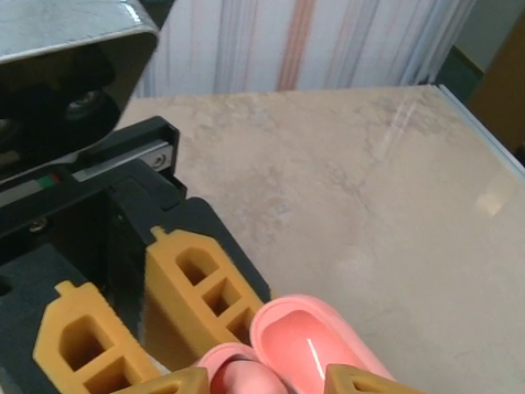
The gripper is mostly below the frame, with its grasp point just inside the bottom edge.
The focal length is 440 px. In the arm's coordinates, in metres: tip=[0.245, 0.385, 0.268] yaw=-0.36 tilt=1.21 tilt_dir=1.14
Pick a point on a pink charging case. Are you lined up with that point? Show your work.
Pink charging case: pixel (300, 337)
Going straight down, the gripper lands at: (265, 390)
Error right in the image ≈ 0.008 m
Error up in the image ≈ 0.014 m
Image right, in the arm's axes = (cos(yaw), sin(yaw)) = (cos(-0.36), sin(-0.36)) = (0.936, -0.352)
Image up, in the arm's axes = (-sin(yaw), cos(yaw)) = (0.352, 0.936)
Move = error right × image right + error up × image up = 0.008 × (0.936, -0.352) + 0.014 × (0.352, 0.936) = (0.012, 0.010) m
Goal = tip + move = (0.245, 0.385) + (0.012, 0.010) = (0.257, 0.395) m
Length of the move = √(0.012² + 0.010²) = 0.016 m
Lined up (within 0.02 m)? 0.016 < 0.02, so yes
